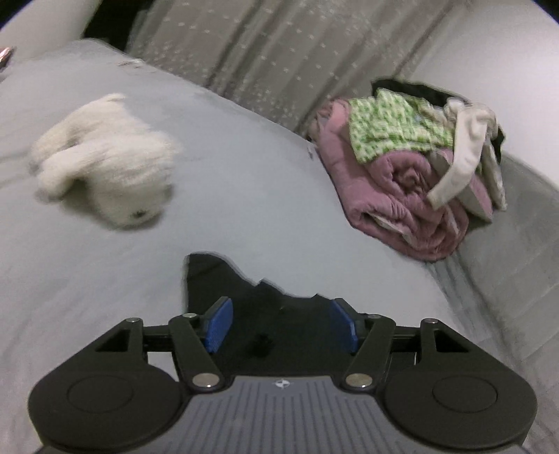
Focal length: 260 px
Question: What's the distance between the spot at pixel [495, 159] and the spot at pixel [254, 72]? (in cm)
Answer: The distance from the spot at pixel [495, 159] to the spot at pixel [254, 72] is 179.6 centimeters.

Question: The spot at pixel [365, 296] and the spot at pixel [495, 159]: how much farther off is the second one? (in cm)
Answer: Along the optical axis, the spot at pixel [495, 159] is offset behind the spot at pixel [365, 296] by 13.9 centimeters.

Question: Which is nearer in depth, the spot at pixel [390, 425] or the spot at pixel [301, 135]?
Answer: Of the spot at pixel [390, 425] and the spot at pixel [301, 135], the shallower in depth is the spot at pixel [390, 425].

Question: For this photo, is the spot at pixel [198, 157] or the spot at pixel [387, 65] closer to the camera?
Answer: Of the spot at pixel [198, 157] and the spot at pixel [387, 65], the one in front from the camera's view is the spot at pixel [198, 157].

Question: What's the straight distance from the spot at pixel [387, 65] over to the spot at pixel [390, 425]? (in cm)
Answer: The spot at pixel [387, 65] and the spot at pixel [390, 425] are 245.5 centimeters apart.

